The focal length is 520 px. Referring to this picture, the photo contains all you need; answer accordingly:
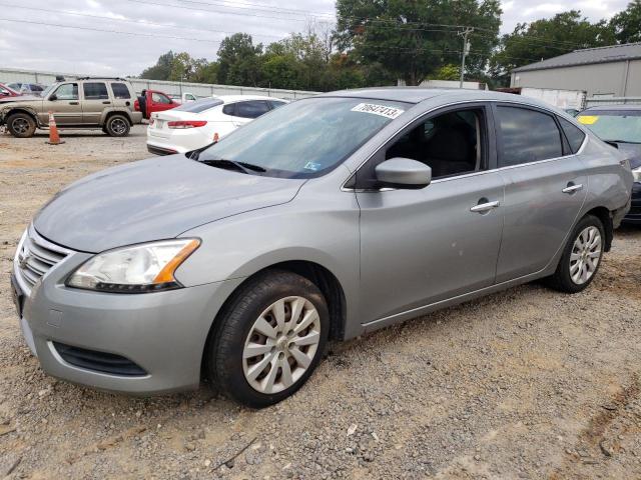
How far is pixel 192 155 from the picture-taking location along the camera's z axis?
364cm

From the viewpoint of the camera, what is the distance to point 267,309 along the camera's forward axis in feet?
8.18

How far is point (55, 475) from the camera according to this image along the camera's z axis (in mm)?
2174

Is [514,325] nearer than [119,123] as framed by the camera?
Yes

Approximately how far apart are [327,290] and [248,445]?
2.88 feet

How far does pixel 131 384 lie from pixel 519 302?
307 cm

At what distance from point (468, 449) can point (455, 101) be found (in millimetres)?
2105

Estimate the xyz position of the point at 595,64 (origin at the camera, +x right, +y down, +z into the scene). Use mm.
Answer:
(23717, -15164, 45062)

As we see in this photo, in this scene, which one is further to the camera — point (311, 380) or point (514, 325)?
point (514, 325)

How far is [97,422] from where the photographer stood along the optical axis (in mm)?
2516

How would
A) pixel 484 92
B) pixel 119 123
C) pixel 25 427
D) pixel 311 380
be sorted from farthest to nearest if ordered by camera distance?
pixel 119 123, pixel 484 92, pixel 311 380, pixel 25 427

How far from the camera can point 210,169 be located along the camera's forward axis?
3.14 meters

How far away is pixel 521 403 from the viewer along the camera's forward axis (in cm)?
280

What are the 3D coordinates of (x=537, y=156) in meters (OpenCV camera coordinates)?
(1.57, -0.61, 3.79)

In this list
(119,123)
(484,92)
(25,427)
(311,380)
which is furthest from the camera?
(119,123)

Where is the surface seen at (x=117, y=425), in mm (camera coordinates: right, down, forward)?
(-971, 890, 2502)

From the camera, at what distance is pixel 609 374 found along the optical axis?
123 inches

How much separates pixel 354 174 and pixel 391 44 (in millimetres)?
65914

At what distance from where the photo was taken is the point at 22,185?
8.30m

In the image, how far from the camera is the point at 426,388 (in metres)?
2.90

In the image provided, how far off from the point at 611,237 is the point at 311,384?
3.11 meters

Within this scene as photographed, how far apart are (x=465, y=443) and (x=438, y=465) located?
221 millimetres
